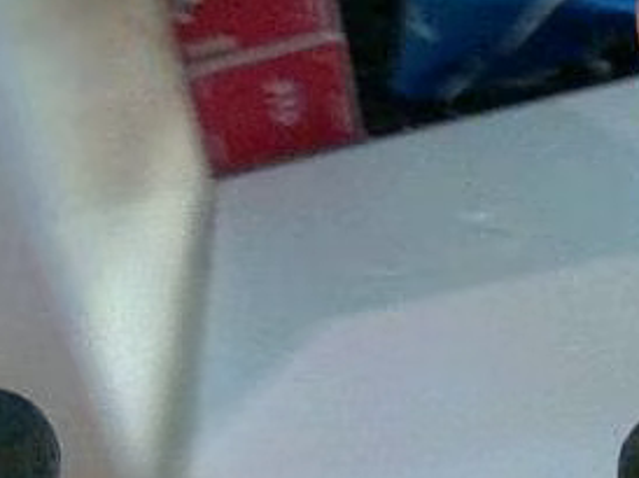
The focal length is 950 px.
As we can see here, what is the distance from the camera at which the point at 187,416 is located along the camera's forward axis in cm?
45.7

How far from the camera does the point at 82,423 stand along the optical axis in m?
0.365

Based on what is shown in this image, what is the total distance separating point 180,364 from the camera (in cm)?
51.4

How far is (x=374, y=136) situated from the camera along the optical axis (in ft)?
3.261

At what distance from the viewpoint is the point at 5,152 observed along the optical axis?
0.333m

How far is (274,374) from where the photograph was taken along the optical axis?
1.586ft

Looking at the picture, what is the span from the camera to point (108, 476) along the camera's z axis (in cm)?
37.4

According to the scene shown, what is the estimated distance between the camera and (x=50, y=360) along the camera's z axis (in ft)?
1.164
